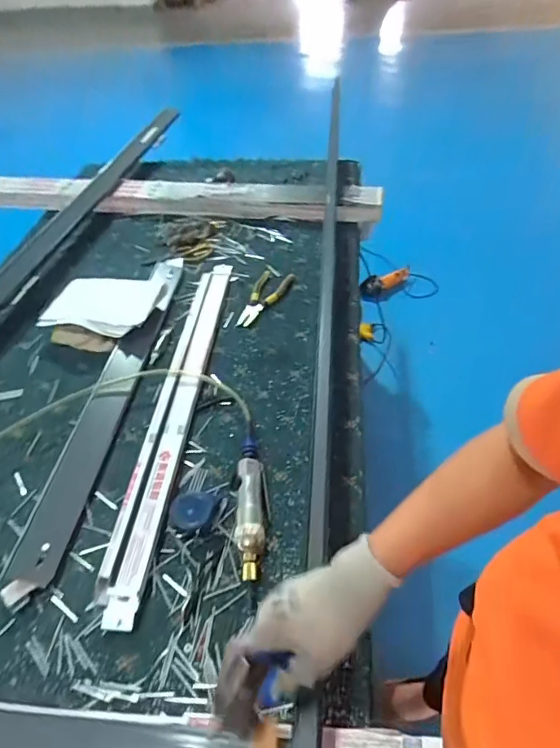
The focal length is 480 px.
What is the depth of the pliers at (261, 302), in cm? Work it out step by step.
Edges: (236, 326), (295, 276)
Real size parallel to the image plane ≈ 17.5 cm
Apparent size = √((295 - 236)² + (326 - 276)²) = 77 px
Distance from the camera = focal length × real size / apparent size = 480 × 17.5 / 77 = 109.1 cm
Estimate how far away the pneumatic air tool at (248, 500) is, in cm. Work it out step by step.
Edges: (252, 437), (246, 583)
Real size parallel to the image plane ≈ 22.1 cm
Apparent size = √((252 - 246)² + (583 - 437)²) = 146 px
Distance from the camera = focal length × real size / apparent size = 480 × 22.1 / 146 = 72.7 cm
